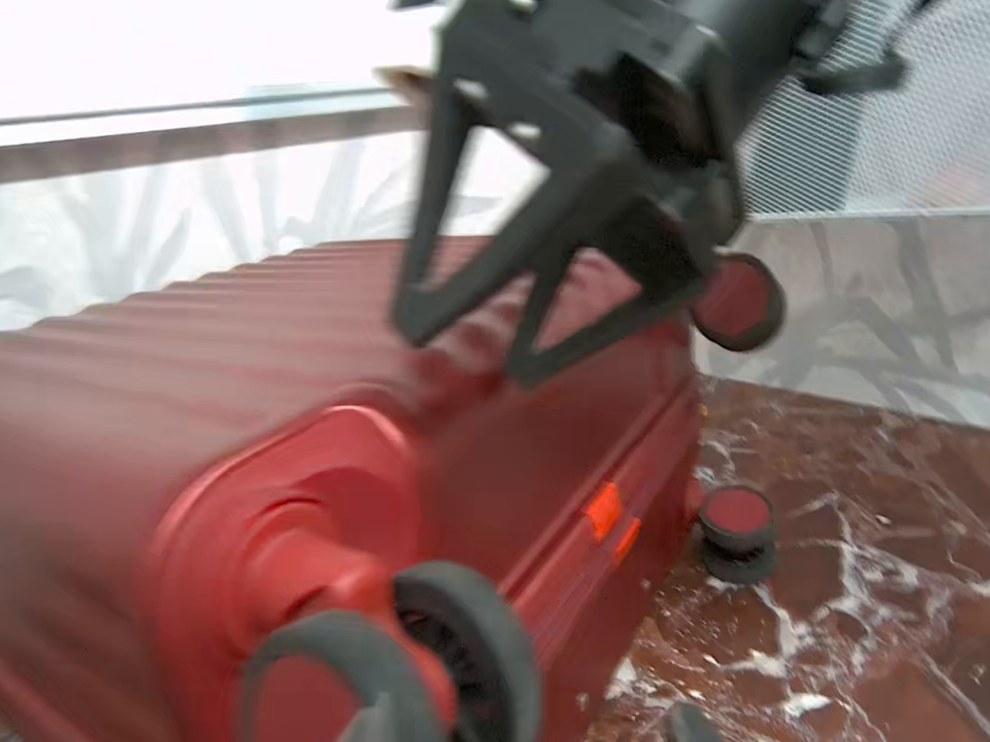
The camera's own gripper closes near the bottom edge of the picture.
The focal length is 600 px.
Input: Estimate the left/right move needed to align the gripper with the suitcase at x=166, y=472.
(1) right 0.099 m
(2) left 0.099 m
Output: 2
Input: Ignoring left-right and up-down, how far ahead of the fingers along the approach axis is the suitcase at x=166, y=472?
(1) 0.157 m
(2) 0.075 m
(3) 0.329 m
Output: 2
